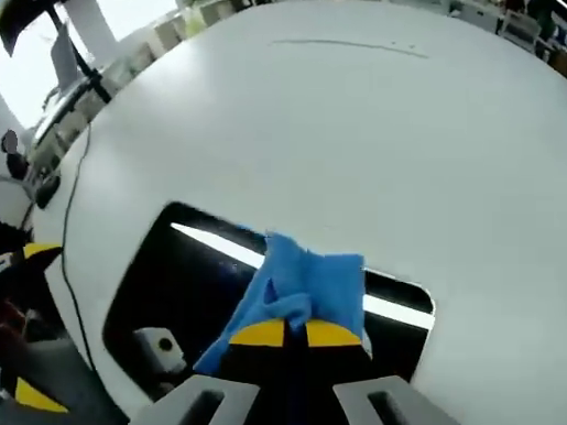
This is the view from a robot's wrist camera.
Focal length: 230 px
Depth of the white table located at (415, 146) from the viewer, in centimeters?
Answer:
Its depth is about 18.1 cm.
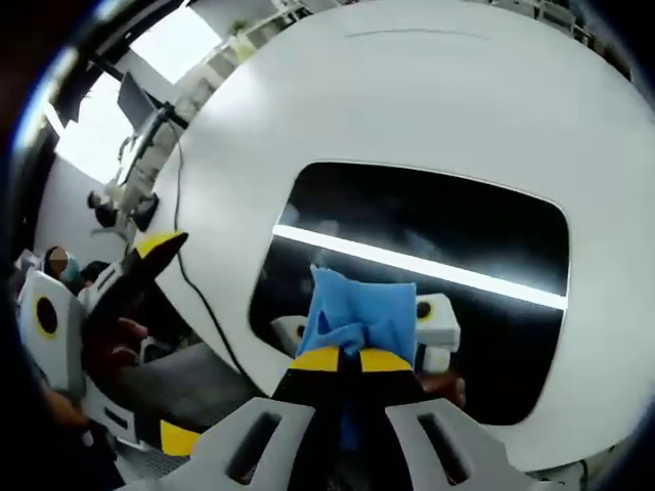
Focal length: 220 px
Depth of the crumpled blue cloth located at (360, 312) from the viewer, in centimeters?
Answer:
Its depth is about 11.4 cm.
